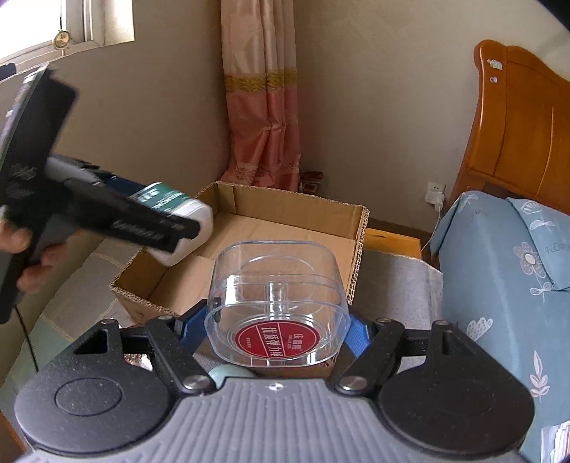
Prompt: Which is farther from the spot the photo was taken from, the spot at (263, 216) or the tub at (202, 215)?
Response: The spot at (263, 216) is farther.

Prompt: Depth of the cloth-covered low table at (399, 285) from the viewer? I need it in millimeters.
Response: Roughly 351 mm.

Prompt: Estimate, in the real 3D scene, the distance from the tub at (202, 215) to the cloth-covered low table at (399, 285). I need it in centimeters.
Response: About 28.5 cm.

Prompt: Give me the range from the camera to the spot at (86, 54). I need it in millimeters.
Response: Its depth is about 299 mm.

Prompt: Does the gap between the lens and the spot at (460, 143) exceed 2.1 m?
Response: No.

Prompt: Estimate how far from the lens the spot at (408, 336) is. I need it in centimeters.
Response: I'd say 8.6 cm.

